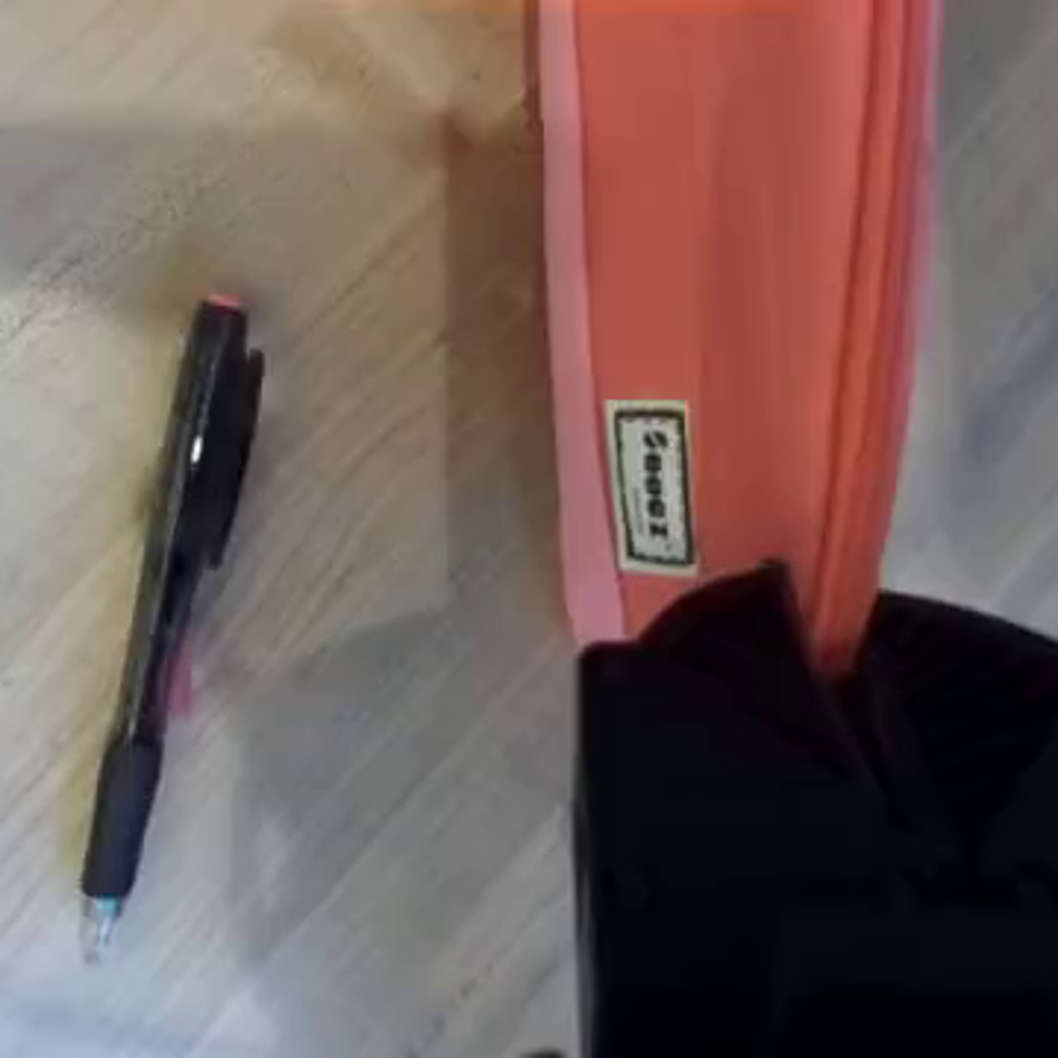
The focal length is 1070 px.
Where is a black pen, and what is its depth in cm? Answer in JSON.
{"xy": [171, 630], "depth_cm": 22.6}
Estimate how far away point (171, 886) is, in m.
0.241
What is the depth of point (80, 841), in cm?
23.3
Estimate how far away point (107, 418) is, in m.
0.224
